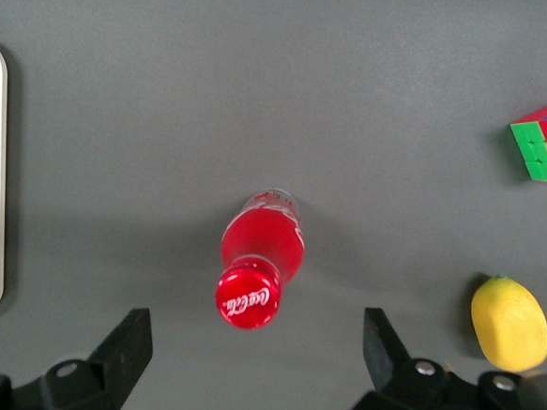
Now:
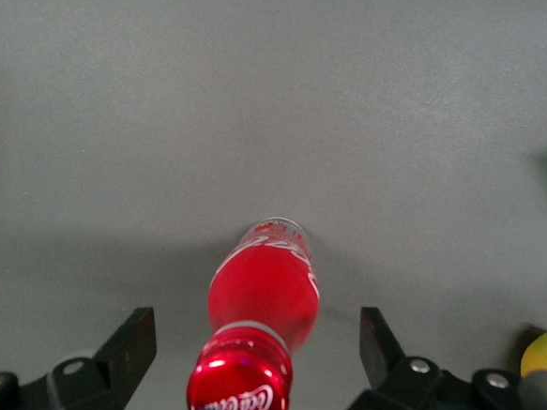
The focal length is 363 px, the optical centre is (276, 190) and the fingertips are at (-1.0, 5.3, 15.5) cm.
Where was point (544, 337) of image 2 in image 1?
[489, 281]
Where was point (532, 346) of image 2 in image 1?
[480, 289]
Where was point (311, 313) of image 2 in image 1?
[297, 257]
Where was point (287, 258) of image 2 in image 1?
[280, 217]
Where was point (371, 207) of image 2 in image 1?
[350, 179]
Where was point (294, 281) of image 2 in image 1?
[284, 234]
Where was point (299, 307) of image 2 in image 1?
[288, 251]
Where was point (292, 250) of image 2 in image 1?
[283, 211]
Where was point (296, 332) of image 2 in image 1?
[286, 268]
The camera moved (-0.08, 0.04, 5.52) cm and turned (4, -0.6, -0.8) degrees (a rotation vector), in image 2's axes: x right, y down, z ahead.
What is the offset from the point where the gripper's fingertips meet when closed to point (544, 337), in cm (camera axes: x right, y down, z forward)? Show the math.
In image 1: (489, 281)
Lens distortion: small
With the camera's turn undone = (489, 281) rotated by (-4, 0.6, 0.8) degrees = (497, 312)
Disparity in x = 497 - 544 = -47 px
Pixels from centre = 497 - 276 = 221 px
Depth = (focal length × move right - pixels from centre × move ahead) / disparity = (363 × (-0.08) - 221 × 5.52) / (-47) = (-29.04 - 1219.92) / (-47) = -1248.96 / (-47) = 26.6 cm
Right of the camera ≈ 19.9 cm
Down from the camera ≈ 10.9 cm
From the fingertips = (right, down, depth) - fingertips = (19.9, 10.9, 26.6) - (-1.0, 5.3, 15.5) = (20.9, 5.6, 11.1) cm
Is that point where the fingertips would close? no
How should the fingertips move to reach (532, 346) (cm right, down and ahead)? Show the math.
In image 1: (480, 289)
Lens distortion: small
With the camera's turn undone = (480, 289) rotated by (-4, 0.6, 0.8) degrees = (488, 320)
Disparity in x = 488 - 532 = -44 px
Pixels from centre = 488 - 276 = 212 px
Depth = (focal length × move right - pixels from centre × move ahead) / disparity = (363 × (-0.08) - 212 × 5.52) / (-44) = (-29.04 - 1170.24) / (-44) = -1199.28 / (-44) = 27.3 cm
Right of the camera ≈ 19.5 cm
Down from the camera ≈ 11.9 cm
From the fingertips = (right, down, depth) - fingertips = (19.5, 11.9, 27.3) - (-1.0, 5.3, 15.5) = (20.5, 6.6, 11.8) cm
Is that point where the fingertips would close? no
